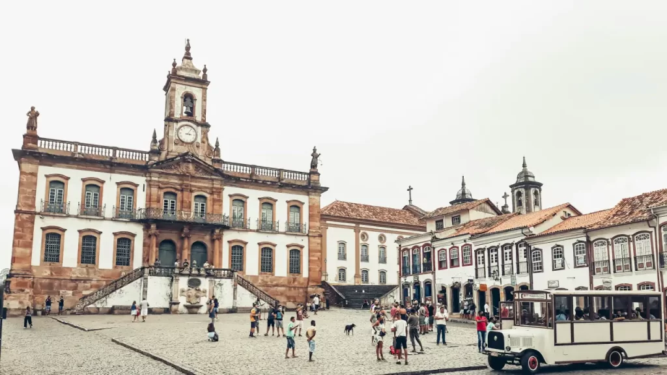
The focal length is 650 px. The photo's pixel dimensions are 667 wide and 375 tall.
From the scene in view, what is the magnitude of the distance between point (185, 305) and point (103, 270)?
22.8 ft

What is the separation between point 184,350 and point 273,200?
95.5ft

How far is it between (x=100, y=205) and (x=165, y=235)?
467cm

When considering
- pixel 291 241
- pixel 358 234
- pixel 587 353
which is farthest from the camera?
pixel 358 234

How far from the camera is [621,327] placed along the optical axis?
18.0m

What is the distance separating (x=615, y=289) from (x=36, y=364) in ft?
84.8

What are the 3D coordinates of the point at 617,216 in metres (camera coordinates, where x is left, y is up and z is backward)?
(-14.39, -1.47, -32.97)

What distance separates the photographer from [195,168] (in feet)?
152

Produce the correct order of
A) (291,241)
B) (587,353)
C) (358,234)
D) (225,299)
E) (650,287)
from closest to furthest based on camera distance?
(587,353)
(650,287)
(225,299)
(291,241)
(358,234)

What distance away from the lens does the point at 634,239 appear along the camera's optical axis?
31125 mm

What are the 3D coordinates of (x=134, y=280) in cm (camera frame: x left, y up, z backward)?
(1182, -555, -3869)

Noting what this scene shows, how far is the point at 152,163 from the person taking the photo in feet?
146

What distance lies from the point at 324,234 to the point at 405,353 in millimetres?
39413

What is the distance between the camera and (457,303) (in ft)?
138

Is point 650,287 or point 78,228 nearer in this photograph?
point 650,287

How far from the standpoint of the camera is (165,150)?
4588 centimetres

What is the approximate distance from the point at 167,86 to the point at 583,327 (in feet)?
125

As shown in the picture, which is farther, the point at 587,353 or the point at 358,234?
the point at 358,234

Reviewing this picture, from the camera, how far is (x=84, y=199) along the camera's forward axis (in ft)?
139

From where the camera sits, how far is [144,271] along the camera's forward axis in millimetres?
39062

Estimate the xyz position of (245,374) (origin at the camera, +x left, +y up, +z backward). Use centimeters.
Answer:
(211, -452, -1572)

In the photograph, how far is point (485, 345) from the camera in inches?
733
